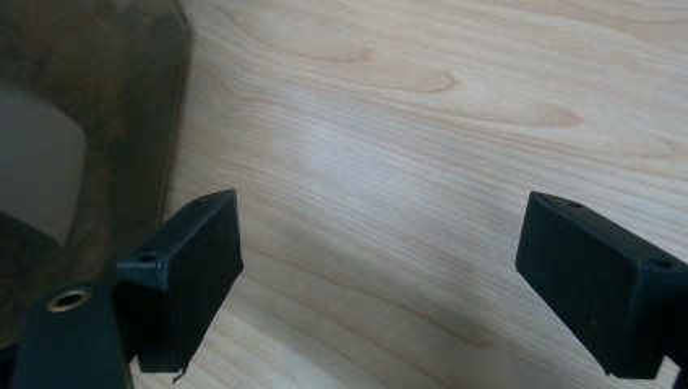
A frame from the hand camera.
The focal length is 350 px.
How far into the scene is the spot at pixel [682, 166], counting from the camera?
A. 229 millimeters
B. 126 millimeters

B

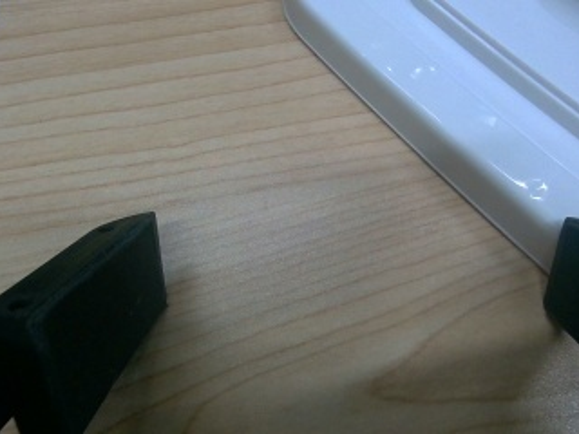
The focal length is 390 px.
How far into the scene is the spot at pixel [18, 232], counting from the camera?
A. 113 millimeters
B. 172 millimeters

A

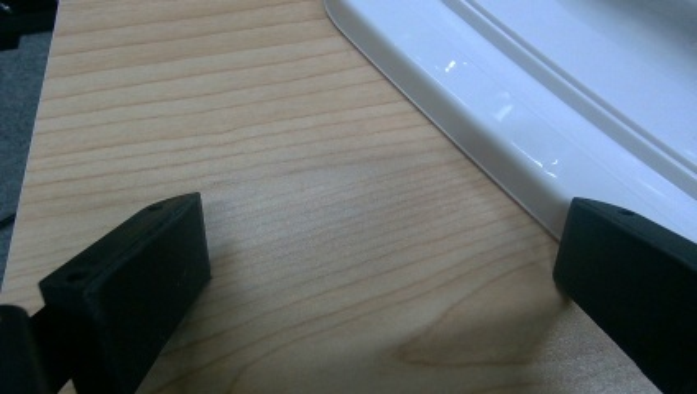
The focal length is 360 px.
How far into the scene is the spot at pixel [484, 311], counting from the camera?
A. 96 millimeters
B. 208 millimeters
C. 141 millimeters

A

